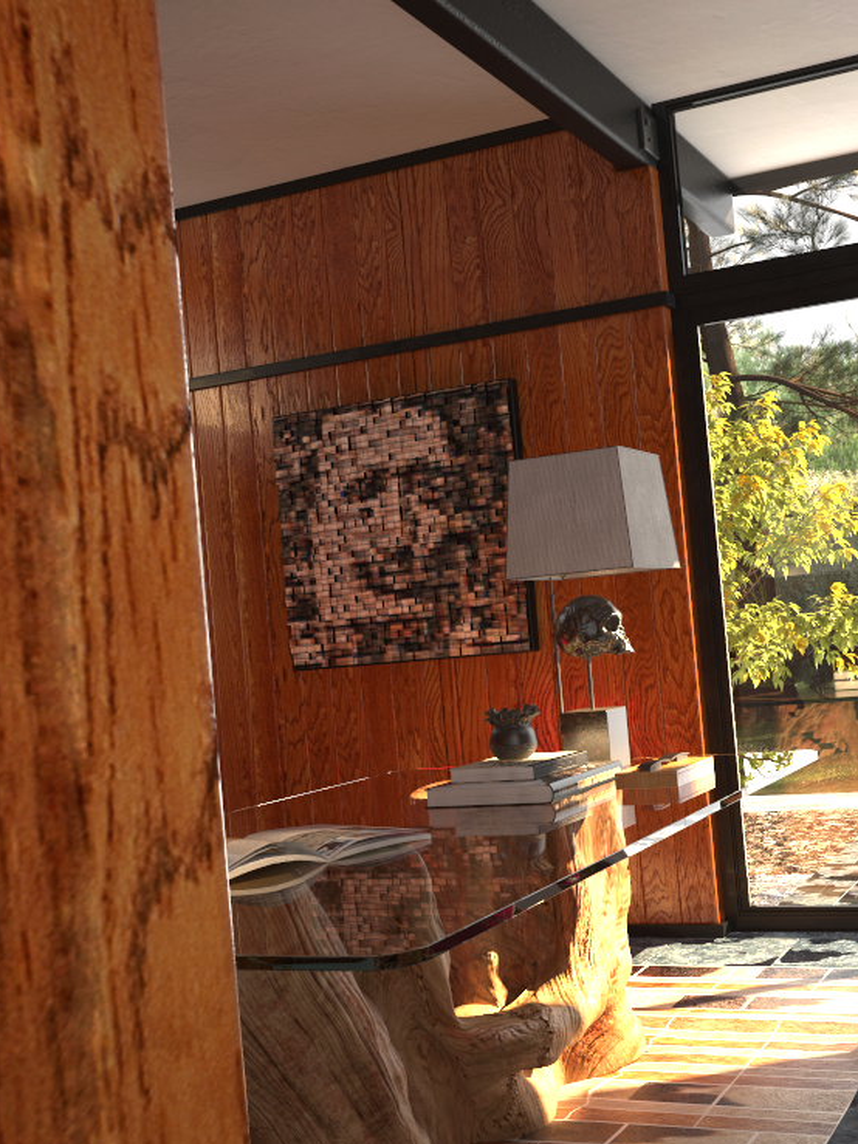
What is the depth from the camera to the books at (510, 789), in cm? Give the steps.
Edges: (426, 801), (613, 777)
Real size parallel to the image plane ≈ 39.4 cm
Size in the image = √((613 − 426)² + (801 − 777)²) = 189 px
Focal length ≈ 1370 px
Distance = focal length × real size / size in the image = 1370 × 39.4 / 189 = 285.6 cm
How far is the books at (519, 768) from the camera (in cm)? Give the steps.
Edges: (450, 776), (587, 760)
Real size parallel to the image plane ≈ 28.9 cm
Size in the image = √((587 − 450)² + (776 − 760)²) = 138 px
Distance = focal length × real size / size in the image = 1370 × 28.9 / 138 = 286.9 cm
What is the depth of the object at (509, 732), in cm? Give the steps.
Edges: (512, 708), (512, 761)
Real size parallel to the image plane ≈ 11.1 cm
Size in the image = 761 − 708 = 53 px
Distance = focal length × real size / size in the image = 1370 × 11.1 / 53 = 286.9 cm
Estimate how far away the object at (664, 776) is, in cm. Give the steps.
Edges: (615, 781), (713, 766)
Real size parallel to the image plane ≈ 20.7 cm
Size in the image = √((713 − 615)² + (781 − 766)²) = 99 px
Distance = focal length × real size / size in the image = 1370 × 20.7 / 99 = 286.5 cm
